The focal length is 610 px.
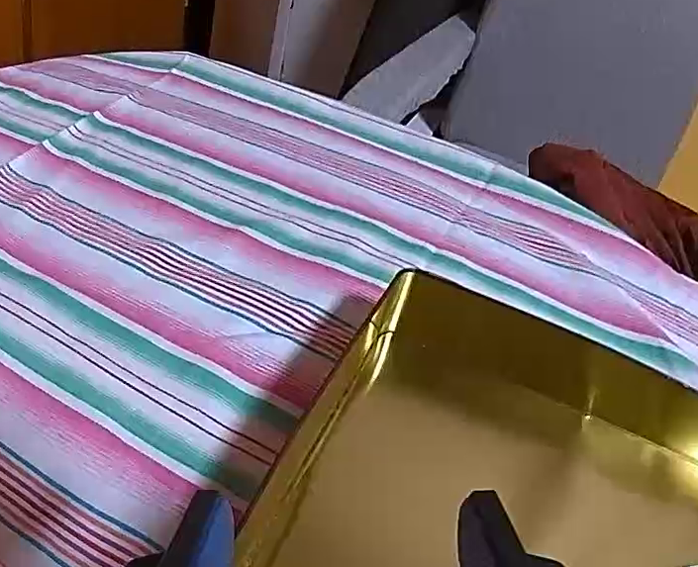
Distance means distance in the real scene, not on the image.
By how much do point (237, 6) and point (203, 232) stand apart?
3.002 feet

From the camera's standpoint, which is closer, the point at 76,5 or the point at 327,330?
the point at 327,330

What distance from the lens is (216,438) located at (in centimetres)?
29.3

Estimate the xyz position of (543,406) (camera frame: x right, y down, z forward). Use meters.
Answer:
(0.118, 0.073, 0.350)

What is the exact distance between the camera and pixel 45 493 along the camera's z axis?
249mm

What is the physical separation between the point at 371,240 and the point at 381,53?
31.03 inches

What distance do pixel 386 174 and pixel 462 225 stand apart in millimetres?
80

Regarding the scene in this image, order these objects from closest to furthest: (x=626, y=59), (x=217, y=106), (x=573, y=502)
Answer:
(x=573, y=502) → (x=217, y=106) → (x=626, y=59)

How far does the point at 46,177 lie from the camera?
0.427m

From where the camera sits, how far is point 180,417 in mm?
298

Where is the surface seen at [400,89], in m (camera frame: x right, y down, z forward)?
(0.061, -0.231, 0.697)

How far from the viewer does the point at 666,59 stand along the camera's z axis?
842 mm

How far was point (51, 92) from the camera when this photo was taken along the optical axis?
0.527 metres

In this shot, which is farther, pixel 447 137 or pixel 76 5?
pixel 447 137

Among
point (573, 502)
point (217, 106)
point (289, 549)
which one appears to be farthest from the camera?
point (217, 106)

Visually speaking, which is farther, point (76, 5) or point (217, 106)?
point (76, 5)

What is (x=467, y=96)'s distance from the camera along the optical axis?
0.995 metres

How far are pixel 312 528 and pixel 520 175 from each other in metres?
0.379

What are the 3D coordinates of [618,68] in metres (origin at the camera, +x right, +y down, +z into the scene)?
(0.434, -0.357, 0.880)

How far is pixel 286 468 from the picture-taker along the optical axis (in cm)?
24.6

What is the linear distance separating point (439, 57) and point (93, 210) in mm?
579

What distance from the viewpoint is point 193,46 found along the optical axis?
1092 millimetres

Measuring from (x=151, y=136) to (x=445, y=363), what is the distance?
31.4 centimetres
